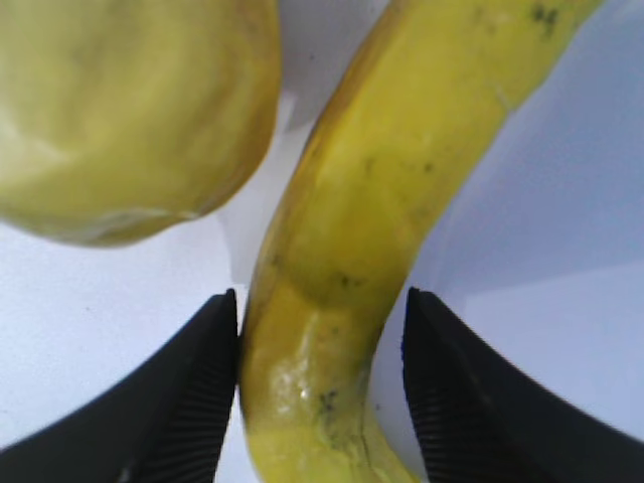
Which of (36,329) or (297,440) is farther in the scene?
(36,329)

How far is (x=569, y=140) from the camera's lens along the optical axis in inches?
5.35

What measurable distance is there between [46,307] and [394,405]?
111 mm

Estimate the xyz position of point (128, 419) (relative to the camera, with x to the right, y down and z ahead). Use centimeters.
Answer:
(-2.8, 2.8, 7.0)

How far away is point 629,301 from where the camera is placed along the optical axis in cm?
15.2

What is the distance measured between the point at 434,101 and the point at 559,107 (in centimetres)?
6.9

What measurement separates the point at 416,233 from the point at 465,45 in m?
0.03

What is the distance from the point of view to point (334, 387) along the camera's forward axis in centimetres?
9.7

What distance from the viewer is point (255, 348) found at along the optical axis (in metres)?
0.10

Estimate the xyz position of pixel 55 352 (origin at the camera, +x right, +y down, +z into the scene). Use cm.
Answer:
(-8.1, 3.9, 15.1)

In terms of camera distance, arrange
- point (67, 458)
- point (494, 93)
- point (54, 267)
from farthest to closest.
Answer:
point (54, 267)
point (494, 93)
point (67, 458)

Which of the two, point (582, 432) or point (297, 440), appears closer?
point (582, 432)

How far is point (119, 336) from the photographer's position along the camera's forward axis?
149 mm

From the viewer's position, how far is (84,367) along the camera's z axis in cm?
15.3

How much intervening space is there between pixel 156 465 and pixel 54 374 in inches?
4.24

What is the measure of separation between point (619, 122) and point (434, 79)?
0.08 metres

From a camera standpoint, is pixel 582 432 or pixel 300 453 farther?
pixel 300 453

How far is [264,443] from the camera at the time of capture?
10.1 centimetres

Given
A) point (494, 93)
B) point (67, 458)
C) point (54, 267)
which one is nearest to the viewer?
point (67, 458)

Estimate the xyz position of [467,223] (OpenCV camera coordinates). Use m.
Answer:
(0.041, 0.000, 0.143)

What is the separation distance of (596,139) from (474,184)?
0.03 metres

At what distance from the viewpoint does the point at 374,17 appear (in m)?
0.12

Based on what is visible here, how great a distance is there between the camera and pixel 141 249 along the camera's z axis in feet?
0.46
